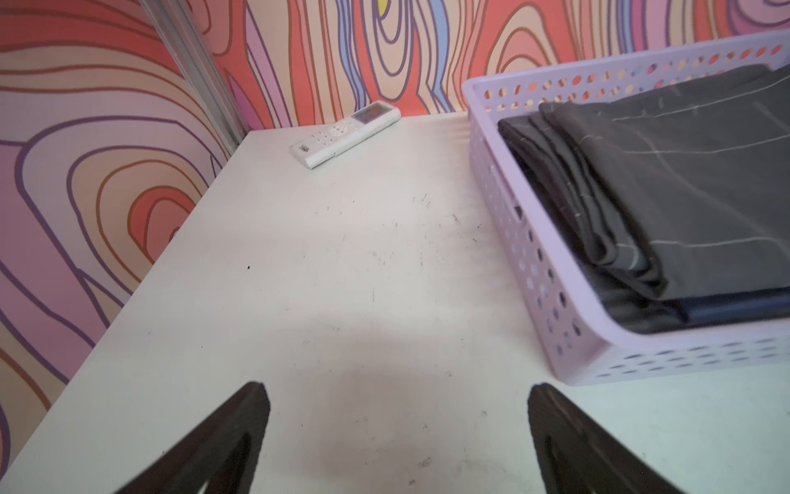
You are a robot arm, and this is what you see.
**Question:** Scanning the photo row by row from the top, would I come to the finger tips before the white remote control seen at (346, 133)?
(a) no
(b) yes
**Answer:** (a) no

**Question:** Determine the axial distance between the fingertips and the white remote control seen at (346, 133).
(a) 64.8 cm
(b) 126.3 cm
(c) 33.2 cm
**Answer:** (c) 33.2 cm

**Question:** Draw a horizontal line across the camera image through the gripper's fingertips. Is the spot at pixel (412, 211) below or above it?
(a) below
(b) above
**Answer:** (b) above

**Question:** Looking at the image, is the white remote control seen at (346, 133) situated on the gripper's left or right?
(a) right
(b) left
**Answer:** (b) left

